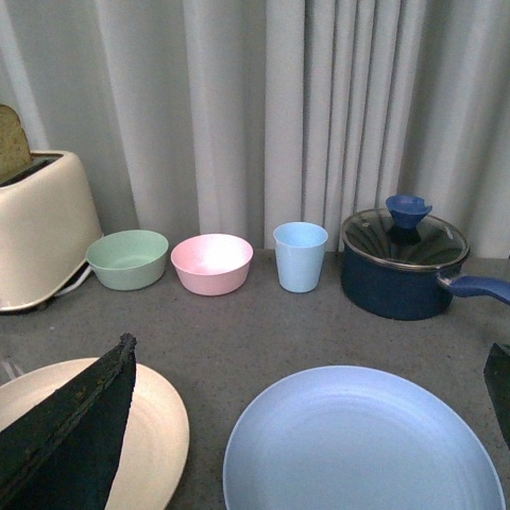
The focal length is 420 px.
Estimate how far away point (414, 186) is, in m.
0.680
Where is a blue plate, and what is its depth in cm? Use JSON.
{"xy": [362, 447], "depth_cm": 39.1}
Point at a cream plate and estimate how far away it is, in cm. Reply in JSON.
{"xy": [160, 430], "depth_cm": 39.0}
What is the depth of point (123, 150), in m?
0.653
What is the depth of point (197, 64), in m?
0.558
